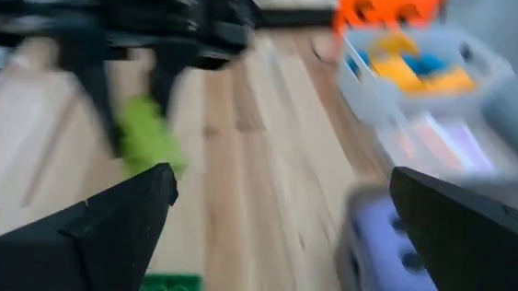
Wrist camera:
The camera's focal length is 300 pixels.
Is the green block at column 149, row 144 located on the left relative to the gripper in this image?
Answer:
Yes.
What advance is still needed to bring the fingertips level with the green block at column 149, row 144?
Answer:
5.9 cm.
